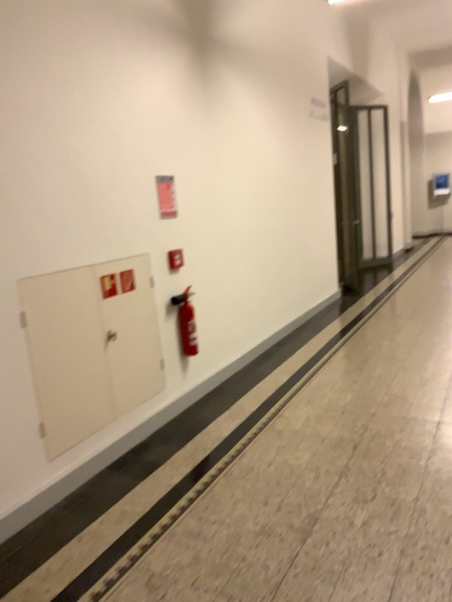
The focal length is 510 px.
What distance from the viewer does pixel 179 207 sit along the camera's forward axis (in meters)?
3.82

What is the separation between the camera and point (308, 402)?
3654 millimetres

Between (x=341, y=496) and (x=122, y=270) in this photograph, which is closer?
(x=341, y=496)

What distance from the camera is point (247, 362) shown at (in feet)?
15.4

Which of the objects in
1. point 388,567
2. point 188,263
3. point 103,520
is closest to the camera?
point 388,567

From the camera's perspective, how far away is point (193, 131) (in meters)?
3.99

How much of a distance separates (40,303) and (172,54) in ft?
7.09

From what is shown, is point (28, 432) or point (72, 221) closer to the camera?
point (28, 432)

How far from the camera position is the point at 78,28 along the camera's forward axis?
2865 mm

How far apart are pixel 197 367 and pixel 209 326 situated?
1.23 ft

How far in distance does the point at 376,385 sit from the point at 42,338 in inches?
96.8

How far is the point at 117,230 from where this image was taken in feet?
10.6

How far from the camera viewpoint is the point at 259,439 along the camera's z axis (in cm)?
314

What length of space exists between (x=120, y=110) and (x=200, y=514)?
2.42 metres

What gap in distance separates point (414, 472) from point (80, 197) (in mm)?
2370

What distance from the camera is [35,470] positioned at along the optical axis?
2631 millimetres

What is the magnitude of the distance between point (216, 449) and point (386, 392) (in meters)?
1.40

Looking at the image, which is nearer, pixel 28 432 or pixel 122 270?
pixel 28 432

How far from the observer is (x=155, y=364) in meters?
3.58

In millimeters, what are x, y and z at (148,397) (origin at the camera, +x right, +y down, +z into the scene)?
(-531, 715, 3510)

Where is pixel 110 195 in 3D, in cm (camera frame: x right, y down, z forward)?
(-71, -62, 316)

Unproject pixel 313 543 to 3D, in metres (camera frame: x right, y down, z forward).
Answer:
(0.38, 1.07, 2.17)

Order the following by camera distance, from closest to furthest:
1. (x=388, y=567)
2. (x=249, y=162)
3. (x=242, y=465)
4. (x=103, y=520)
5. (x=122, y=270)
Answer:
(x=388, y=567) < (x=103, y=520) < (x=242, y=465) < (x=122, y=270) < (x=249, y=162)
